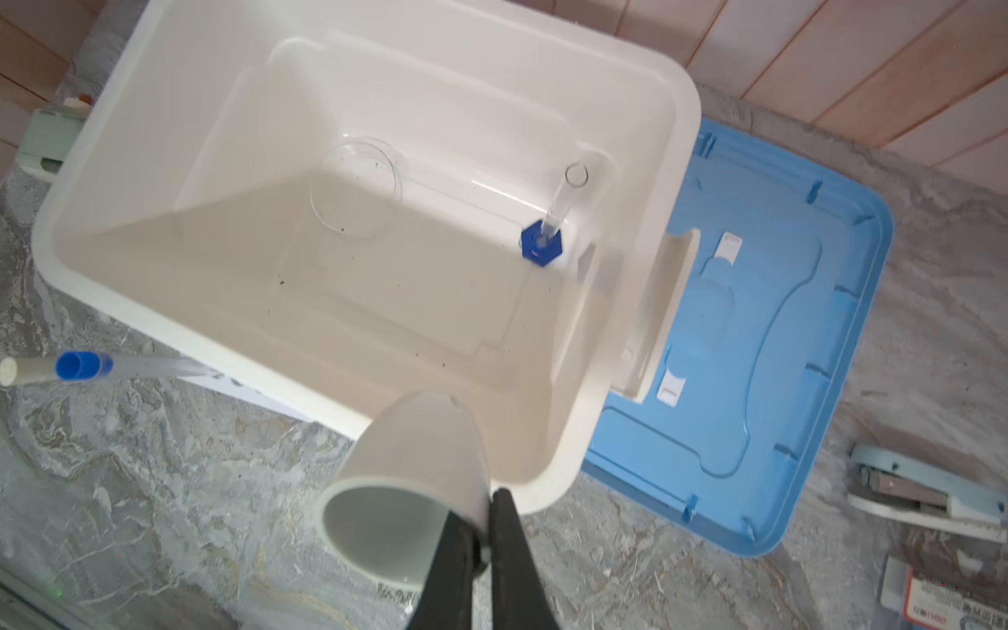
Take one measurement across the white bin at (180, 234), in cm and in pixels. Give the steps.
Physical size ≈ 32.6 cm
Edges: (112, 77), (641, 304)
Size in the image = sqrt((641 - 112)^2 + (304 - 77)^2) = 576 px
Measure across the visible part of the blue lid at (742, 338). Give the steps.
Physical size ≈ 34.0 cm
Edges: (678, 523), (805, 160)
Size in the image = sqrt((805 - 678)^2 + (523 - 160)^2) = 385 px
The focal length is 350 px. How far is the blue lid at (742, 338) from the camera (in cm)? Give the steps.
Distance = focal length * physical size / size in the image = 350 * 34.0 / 385 = 30.9 cm
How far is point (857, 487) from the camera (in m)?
0.307
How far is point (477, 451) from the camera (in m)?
0.094
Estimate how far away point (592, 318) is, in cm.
19.2
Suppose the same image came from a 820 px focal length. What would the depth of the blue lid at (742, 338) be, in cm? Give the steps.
Distance = focal length * physical size / size in the image = 820 * 34.0 / 385 = 72.4 cm
